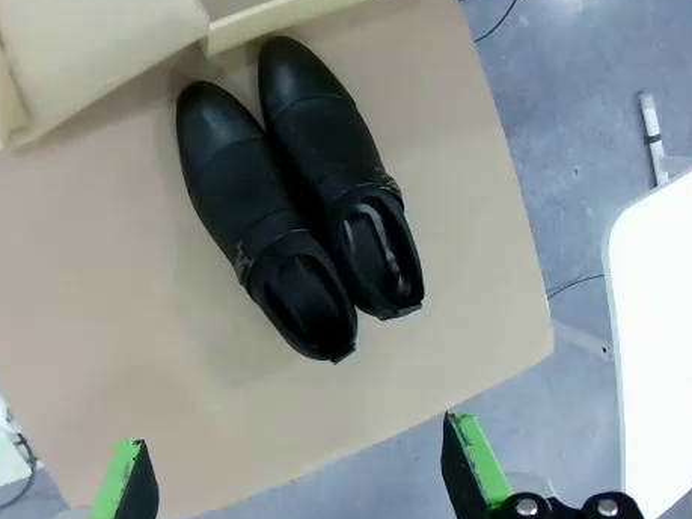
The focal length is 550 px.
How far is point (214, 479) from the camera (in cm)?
56.2
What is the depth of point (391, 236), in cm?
46.4
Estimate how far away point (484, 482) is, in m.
0.104
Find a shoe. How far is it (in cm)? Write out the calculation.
Location: (234, 184)
Opposite edges: (186, 89), (328, 359)
Span in pixels = √((328 - 186)² + (359 - 89)²) = 305 px
Real span ≈ 26.2 cm
Depth = focal length × real span / span in pixels = 550 × 26.2 / 305 = 47.2 cm
